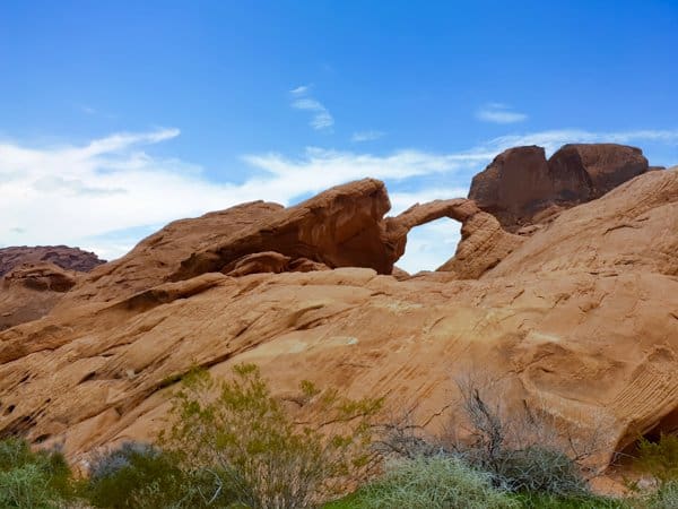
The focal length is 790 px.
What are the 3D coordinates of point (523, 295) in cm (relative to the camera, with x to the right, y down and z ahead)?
(328, 73, 1402)

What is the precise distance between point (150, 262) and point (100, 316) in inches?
217

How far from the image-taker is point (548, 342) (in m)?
12.7

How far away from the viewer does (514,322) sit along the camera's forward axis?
13.3 meters

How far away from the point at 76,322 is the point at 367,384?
10.9 meters

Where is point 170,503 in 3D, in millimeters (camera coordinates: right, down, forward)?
(-2104, 3103, 9852)

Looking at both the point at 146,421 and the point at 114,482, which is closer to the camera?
the point at 114,482

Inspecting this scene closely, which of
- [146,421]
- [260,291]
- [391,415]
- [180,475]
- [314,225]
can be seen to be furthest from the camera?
[314,225]

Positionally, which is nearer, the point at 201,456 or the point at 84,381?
the point at 201,456

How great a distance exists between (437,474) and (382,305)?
604 cm

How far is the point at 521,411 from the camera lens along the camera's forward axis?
38.6 feet

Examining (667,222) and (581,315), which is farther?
(667,222)

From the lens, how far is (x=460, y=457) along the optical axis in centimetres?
1022

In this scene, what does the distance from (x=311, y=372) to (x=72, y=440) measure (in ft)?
17.2

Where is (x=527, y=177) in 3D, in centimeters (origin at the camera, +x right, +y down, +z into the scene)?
(1104, -454, 4641)

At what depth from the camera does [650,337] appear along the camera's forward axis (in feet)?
42.4

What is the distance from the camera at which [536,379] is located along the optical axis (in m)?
12.3

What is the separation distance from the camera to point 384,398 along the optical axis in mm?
12539

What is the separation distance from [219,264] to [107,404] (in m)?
7.57

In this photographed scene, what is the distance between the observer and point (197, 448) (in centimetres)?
1015

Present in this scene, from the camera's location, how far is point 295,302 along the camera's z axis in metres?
16.0

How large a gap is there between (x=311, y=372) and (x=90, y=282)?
49.7 feet

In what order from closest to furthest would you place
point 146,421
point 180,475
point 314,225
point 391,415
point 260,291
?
point 180,475
point 391,415
point 146,421
point 260,291
point 314,225
